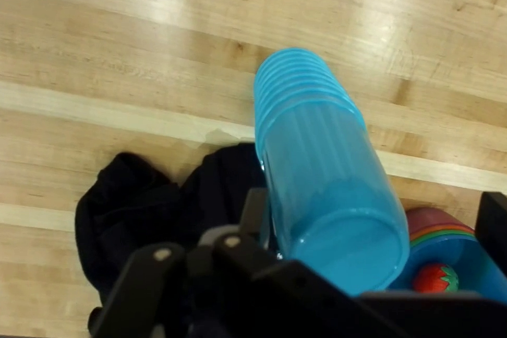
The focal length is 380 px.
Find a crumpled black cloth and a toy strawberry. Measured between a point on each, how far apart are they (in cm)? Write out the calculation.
Crumpled black cloth: pixel (137, 210), depth ≈ 33.6 cm
Toy strawberry: pixel (435, 278), depth ≈ 41.6 cm
Offset in the image plane ≈ 30.1 cm
Depth offset = 41.6 - 33.6 = 8.0 cm
Total distance = sqrt(offset in the image plane^2 + depth offset^2) = sqrt(30.1^2 + 8.0^2) = 31.1 cm
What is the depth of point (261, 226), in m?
0.13
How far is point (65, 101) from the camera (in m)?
0.34
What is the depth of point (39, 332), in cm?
47.2
